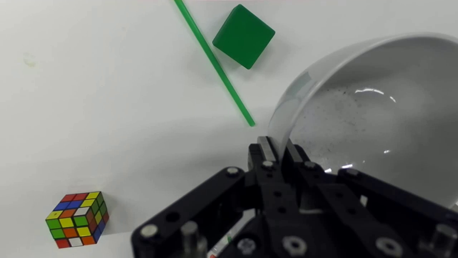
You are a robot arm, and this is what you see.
[request] If the puzzle cube seen at <77, 219> tows the green block seen at <245, 34> behind it, which way is the pair heading in the image, right or left?
[reply] left
[request] Where should a text box go to avoid covering the white bowl seen at <366, 110>, left or right?
[reply] left
[request] If a spotlight sweeping sideways lit the green block seen at <245, 34> first and then the puzzle cube seen at <77, 219>, which way was it moving, left or right?
[reply] left
[request] Suppose you tipped the photo onto its side so its top edge faced right. Which of the green block seen at <245, 34> or the puzzle cube seen at <77, 219> would sit nearer the right edge?
[reply] the green block
